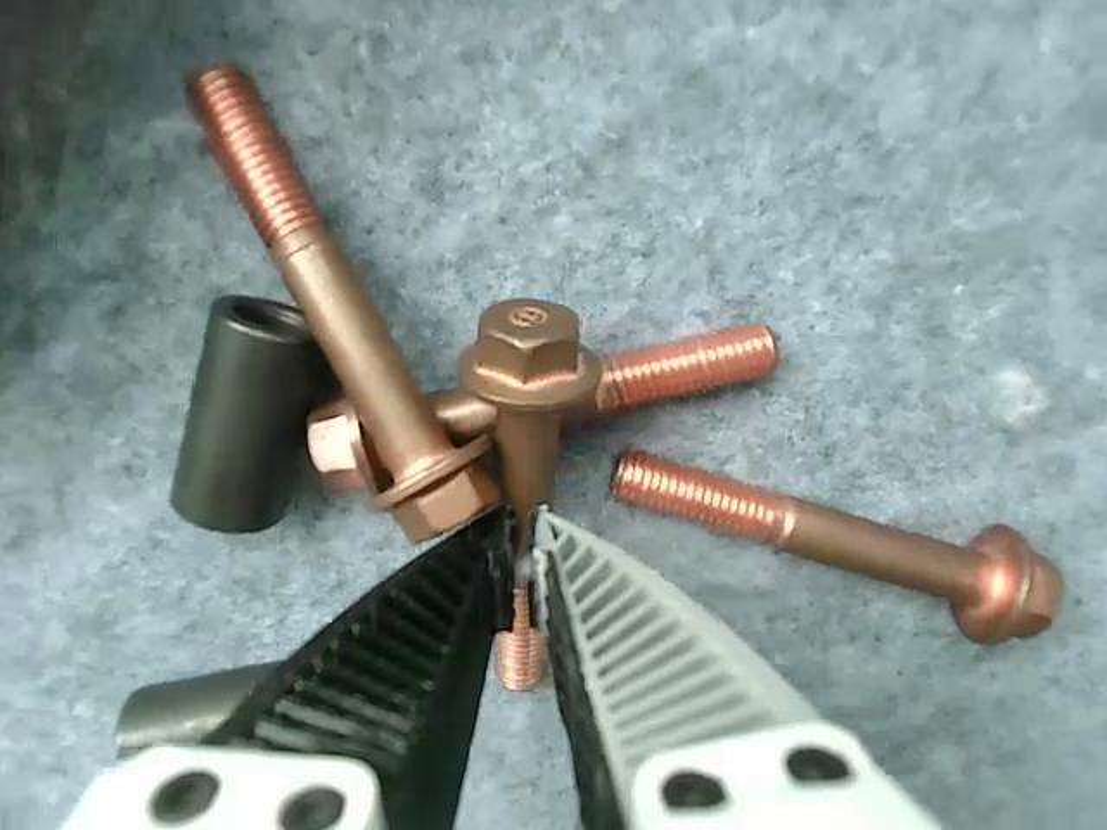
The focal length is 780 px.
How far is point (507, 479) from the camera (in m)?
0.12
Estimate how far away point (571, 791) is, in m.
0.16
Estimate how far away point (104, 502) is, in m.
0.14
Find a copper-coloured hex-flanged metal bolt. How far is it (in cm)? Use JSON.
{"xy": [436, 491], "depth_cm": 11.3}
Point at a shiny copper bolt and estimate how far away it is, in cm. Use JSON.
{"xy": [1005, 592], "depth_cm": 12.8}
